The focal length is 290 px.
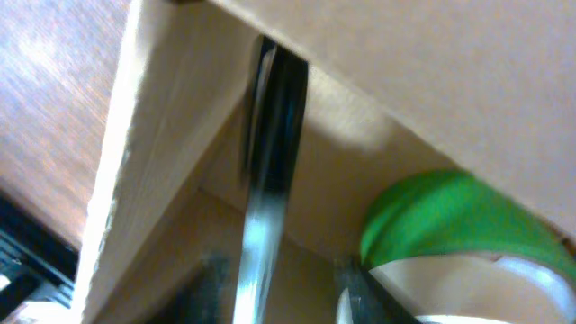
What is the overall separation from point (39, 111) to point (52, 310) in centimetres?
25.2

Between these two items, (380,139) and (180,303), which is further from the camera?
(380,139)

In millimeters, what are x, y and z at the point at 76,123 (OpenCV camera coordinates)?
(-135, -24, 186)

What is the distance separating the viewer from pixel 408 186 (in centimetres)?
14.8

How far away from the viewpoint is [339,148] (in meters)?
0.15

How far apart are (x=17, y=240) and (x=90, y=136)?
0.15 m

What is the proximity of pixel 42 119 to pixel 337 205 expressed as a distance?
0.652 feet

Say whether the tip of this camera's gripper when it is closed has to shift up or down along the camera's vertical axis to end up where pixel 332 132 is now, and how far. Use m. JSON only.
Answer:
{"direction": "up", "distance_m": 0.049}

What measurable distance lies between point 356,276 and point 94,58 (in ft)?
0.56

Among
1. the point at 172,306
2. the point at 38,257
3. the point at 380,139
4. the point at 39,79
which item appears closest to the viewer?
the point at 172,306

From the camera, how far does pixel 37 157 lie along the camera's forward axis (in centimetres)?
21.2

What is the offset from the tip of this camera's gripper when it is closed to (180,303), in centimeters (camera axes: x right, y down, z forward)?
(-2.3, -0.4, -3.1)

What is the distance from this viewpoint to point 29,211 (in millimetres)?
251

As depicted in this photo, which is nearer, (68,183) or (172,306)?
(172,306)

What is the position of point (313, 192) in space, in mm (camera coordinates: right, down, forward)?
(17, 18, 173)

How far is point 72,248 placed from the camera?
0.879ft

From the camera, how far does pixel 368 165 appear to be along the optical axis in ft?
0.51

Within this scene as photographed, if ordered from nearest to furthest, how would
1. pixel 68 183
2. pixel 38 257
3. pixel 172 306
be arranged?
pixel 172 306, pixel 68 183, pixel 38 257

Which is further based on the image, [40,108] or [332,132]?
[40,108]

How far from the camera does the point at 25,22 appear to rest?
0.16 m

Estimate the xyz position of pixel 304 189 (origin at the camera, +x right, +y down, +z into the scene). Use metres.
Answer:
(0.011, 0.017, 0.173)

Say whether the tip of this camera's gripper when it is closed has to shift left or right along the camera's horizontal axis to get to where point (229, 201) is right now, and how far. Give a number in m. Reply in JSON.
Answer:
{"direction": "left", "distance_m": 0.037}

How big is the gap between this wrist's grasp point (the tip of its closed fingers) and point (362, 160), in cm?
8.1

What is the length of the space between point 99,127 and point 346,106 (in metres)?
0.15

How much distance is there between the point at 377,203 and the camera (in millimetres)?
160

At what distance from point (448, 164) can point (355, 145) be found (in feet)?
0.15

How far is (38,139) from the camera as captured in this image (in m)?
0.20
